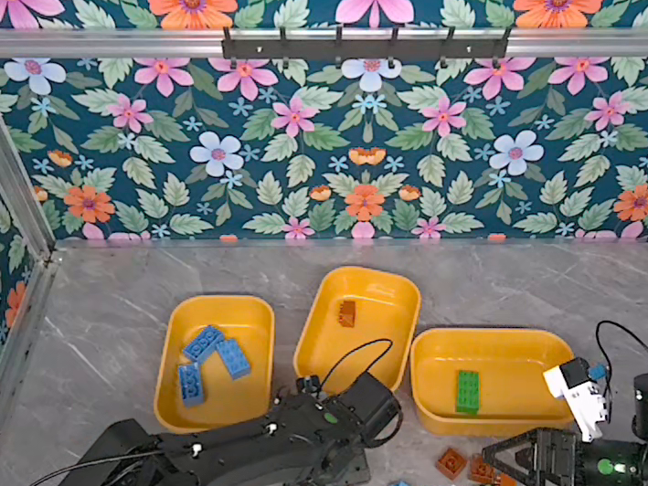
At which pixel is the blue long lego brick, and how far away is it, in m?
(211, 336), 1.064 m
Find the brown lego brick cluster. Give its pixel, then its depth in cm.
(451, 462), 94.2 cm
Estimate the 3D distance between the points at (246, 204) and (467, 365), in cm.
47.9
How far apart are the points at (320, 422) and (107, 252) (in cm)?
70.6
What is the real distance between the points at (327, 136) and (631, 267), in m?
0.588
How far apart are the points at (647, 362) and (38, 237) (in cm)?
106.9
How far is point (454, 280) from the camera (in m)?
1.169
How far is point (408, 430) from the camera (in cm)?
98.4
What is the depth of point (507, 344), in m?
1.055
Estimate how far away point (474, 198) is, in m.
1.189
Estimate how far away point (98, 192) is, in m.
1.168
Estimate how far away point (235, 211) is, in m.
1.209
